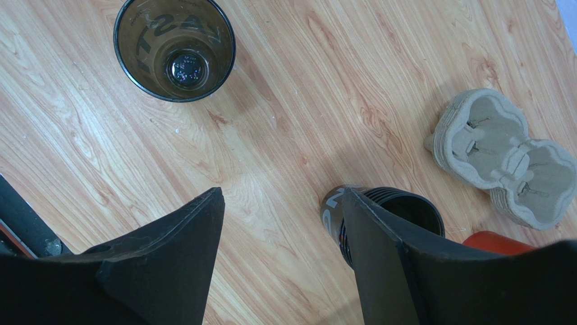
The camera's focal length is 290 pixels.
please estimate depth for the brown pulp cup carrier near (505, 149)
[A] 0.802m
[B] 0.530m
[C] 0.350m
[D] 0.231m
C
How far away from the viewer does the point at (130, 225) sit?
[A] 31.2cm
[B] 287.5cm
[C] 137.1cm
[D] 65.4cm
A
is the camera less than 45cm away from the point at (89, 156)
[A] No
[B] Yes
B
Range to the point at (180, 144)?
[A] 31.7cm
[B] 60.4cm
A
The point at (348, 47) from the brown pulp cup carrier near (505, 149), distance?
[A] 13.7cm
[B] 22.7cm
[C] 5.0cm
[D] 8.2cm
B
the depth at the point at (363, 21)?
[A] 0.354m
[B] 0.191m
A
